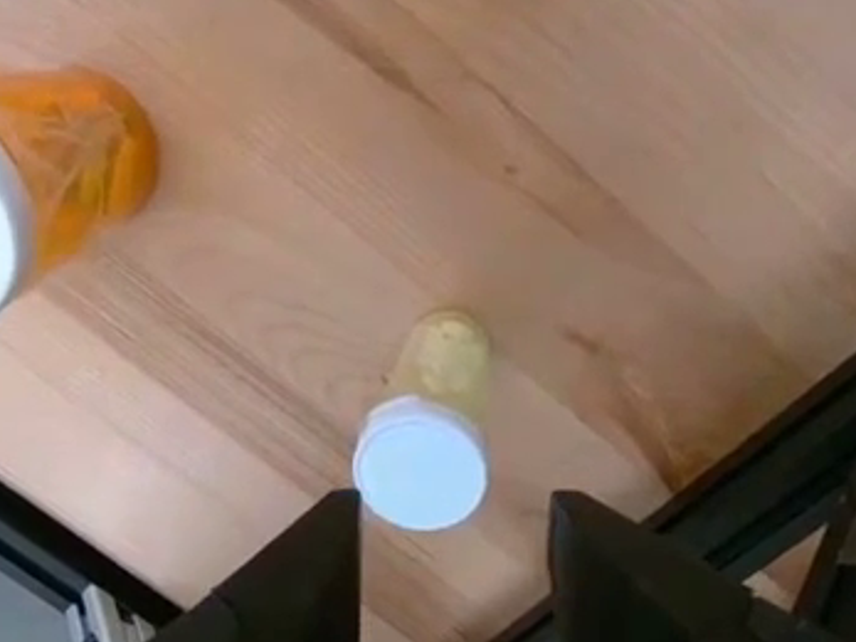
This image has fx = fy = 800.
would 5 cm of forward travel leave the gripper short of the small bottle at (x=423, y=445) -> No
